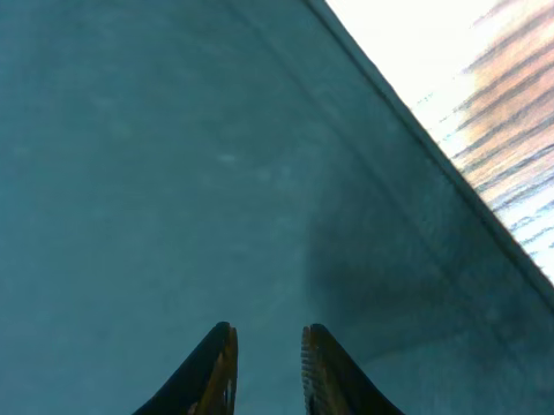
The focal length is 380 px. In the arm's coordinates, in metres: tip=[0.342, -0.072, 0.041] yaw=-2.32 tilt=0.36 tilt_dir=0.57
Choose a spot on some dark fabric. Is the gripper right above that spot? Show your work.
Dark fabric: at (177, 173)
Spot straight below the gripper: (315, 257)
Offset right in the picture ≈ -0.057 m
Offset up in the picture ≈ 0.026 m
Picture right, in the arm's axes = (cos(yaw), sin(yaw)) = (cos(-2.32), sin(-2.32)) = (-0.681, -0.732)
Picture up, in the arm's axes = (-sin(yaw), cos(yaw)) = (0.732, -0.681)
Move = offset right * picture right + offset up * picture up = -0.057 * (-0.681, -0.732) + 0.026 * (0.732, -0.681) = (0.058, 0.024) m
Target = tip + move = (0.342, -0.072) + (0.058, 0.024) = (0.400, -0.048) m
Distance to move = sqrt(0.058^2 + 0.024^2) = 0.063 m
Lined up (within 0.02 m)? 0.063 >= 0.02, so no
